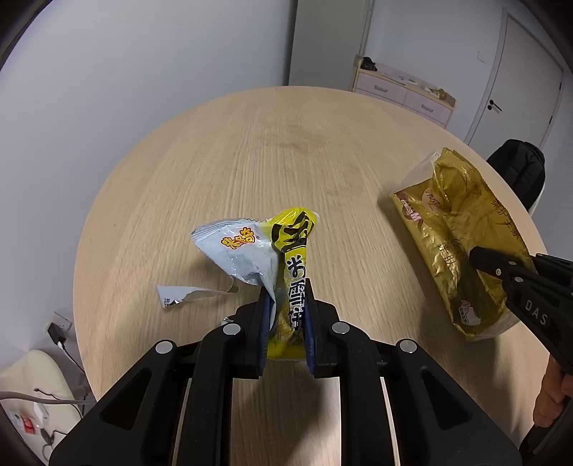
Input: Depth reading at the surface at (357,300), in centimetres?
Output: I'd estimate 14.5 centimetres.
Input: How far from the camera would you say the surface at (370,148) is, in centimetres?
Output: Close to 28.6 centimetres.
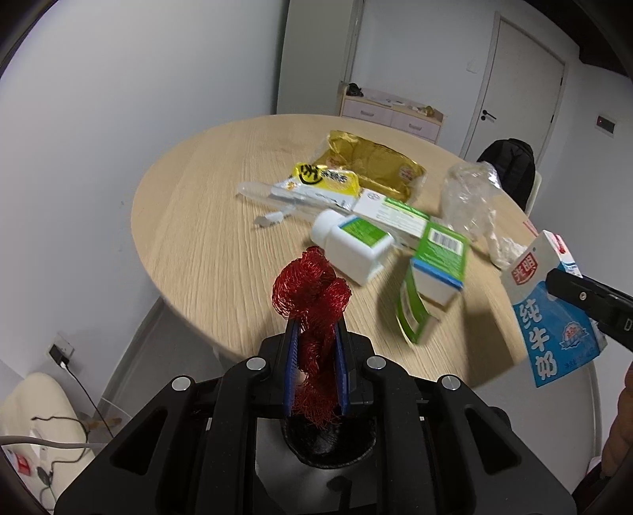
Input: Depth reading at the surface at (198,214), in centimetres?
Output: I'd estimate 25.4 centimetres.
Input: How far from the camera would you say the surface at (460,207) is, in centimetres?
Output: Close to 22.6 centimetres.
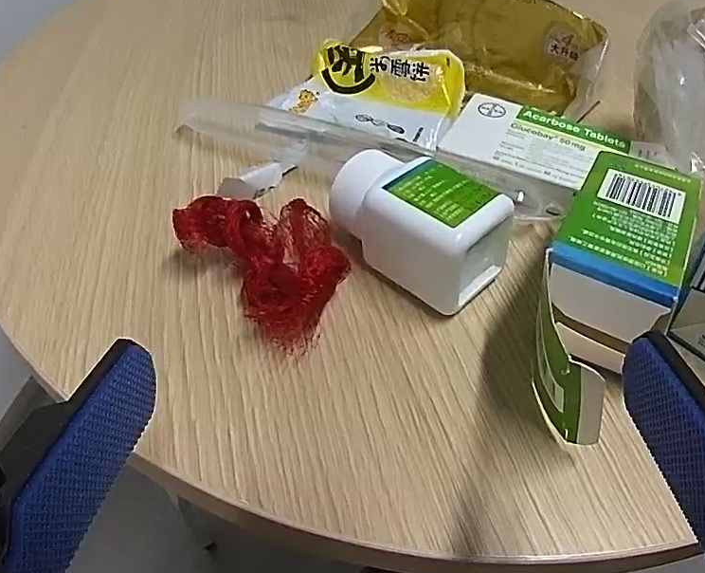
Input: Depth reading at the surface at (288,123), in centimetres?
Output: I'd estimate 29.5 centimetres.
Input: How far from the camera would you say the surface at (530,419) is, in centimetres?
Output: Close to 18.8 centimetres.
